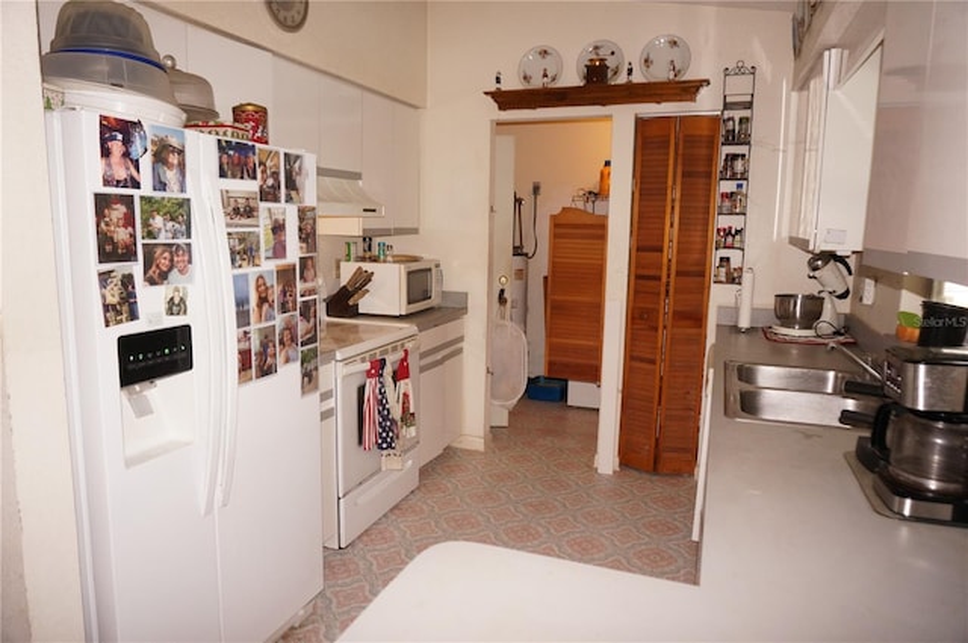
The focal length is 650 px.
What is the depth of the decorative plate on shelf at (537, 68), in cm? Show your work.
Opposite edges: (518, 66), (562, 66)
Actual size: about 27.1 cm
Size in pixels = 562 - 518 = 44 px
Distance = focal length * actual size / size in pixels = 650 * 27.1 / 44 = 400.3 cm
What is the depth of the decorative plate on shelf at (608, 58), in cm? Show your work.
Opposite edges: (576, 61), (624, 61)
Actual size: about 28.6 cm
Size in pixels = 624 - 576 = 48 px
Distance = focal length * actual size / size in pixels = 650 * 28.6 / 48 = 387.3 cm
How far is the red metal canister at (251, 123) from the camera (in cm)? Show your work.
Opposite edges: (251, 102), (251, 141)
Actual size: about 13.3 cm
Size in pixels = 141 - 102 = 39 px
Distance = focal length * actual size / size in pixels = 650 * 13.3 / 39 = 221.7 cm
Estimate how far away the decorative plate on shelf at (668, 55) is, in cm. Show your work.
Opposite edges: (639, 58), (691, 58)
Actual size: about 29.7 cm
Size in pixels = 691 - 639 = 52 px
Distance = focal length * actual size / size in pixels = 650 * 29.7 / 52 = 371.2 cm
